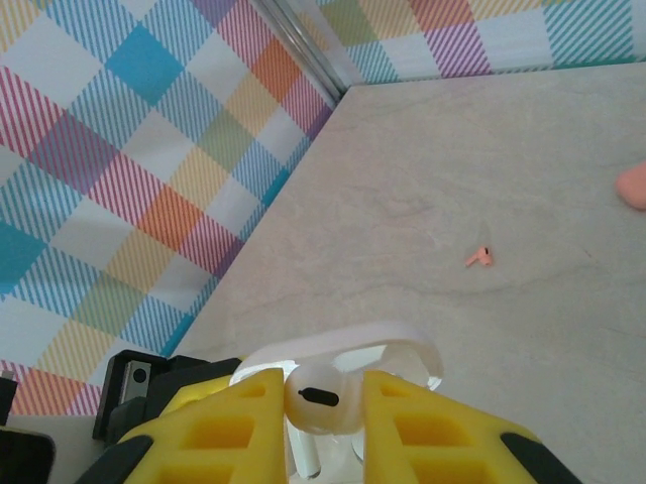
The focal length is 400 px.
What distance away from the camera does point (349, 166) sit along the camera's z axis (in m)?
0.668

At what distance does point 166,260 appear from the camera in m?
0.700

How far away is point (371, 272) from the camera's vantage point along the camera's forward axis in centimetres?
52.2

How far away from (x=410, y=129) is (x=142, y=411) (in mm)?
582

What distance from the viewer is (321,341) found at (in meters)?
0.107

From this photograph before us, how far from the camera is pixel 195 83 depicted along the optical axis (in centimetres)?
66.8

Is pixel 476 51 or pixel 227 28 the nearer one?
pixel 476 51

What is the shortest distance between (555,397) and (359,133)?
0.507 metres

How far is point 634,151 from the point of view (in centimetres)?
40.4

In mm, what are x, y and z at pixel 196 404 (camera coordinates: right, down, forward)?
(-23, 30, 74)

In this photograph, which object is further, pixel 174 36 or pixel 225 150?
pixel 225 150

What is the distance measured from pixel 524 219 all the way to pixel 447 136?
19.0 cm

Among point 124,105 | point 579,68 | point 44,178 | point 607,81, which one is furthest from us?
point 124,105

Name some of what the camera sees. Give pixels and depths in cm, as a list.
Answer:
- white earbud (315,397): 8.8 cm

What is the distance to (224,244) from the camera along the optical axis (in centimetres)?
77.0

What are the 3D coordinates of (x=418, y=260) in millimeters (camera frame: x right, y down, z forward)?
(124, 21, 490)

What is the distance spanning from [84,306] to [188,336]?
0.170 meters

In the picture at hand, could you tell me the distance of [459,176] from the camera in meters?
0.519
